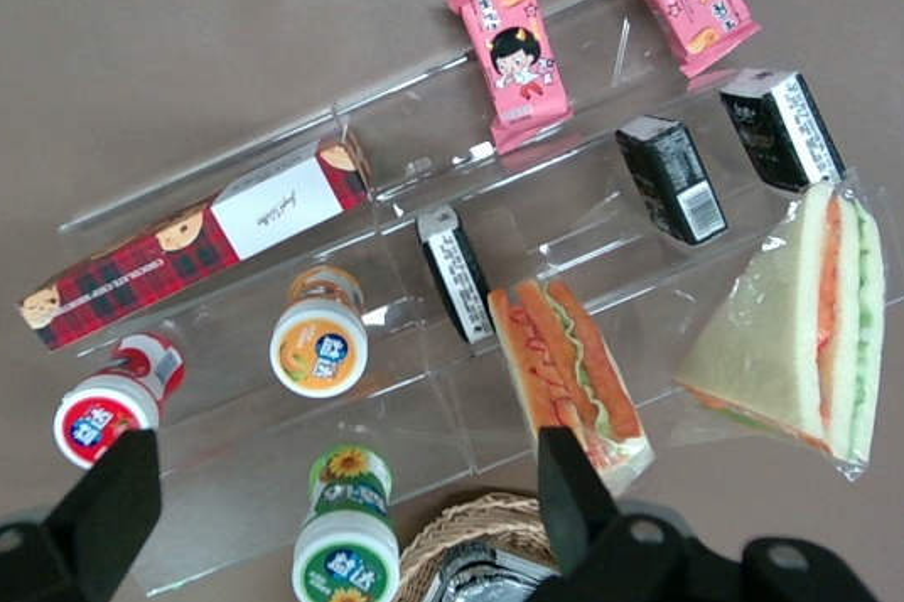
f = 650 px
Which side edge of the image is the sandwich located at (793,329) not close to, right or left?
Left

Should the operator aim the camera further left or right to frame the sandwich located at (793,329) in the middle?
Right

